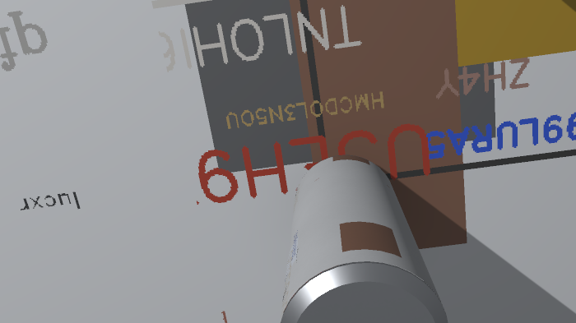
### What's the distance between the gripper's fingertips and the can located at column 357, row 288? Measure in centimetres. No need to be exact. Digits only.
5

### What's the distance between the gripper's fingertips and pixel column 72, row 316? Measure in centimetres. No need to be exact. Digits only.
25

